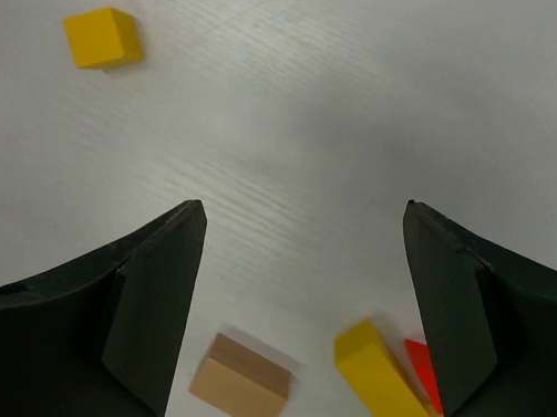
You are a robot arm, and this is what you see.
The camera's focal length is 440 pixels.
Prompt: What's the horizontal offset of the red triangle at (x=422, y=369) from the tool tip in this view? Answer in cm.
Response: Right: 6.5 centimetres

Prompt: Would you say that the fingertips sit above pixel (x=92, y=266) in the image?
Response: Yes

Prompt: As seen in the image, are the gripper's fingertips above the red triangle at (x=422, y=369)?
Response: Yes

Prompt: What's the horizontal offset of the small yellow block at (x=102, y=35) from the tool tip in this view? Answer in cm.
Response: Left: 9.8 centimetres

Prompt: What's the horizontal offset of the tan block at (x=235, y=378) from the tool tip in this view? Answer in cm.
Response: Left: 3.6 centimetres

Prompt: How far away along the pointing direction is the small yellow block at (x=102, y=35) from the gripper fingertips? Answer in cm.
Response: 9.8 centimetres

